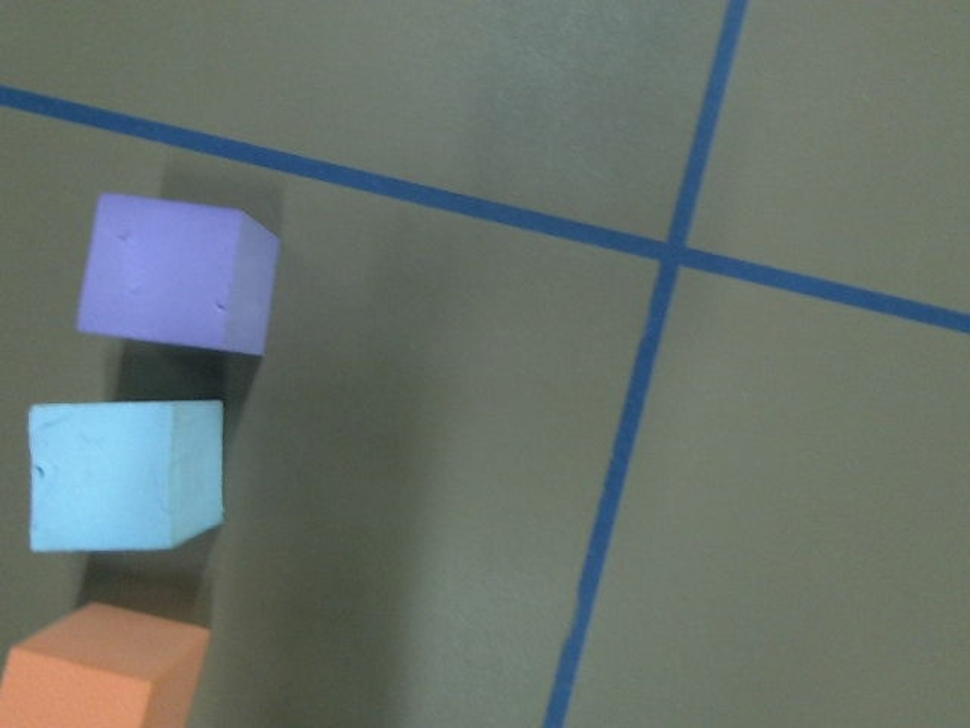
> Please report the distance between the lens and the blue block at pixel (126, 473). Use cm.
28.3 cm
> What's the distance between the purple block at pixel (179, 272) and the blue block at pixel (126, 473) in cm?
8.5 cm
> Could you tell me whether the purple block at pixel (179, 272) would fit into a gap 3.6 cm wide? Return a boolean.
False
